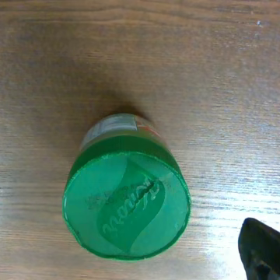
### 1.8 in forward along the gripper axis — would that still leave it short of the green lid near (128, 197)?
no

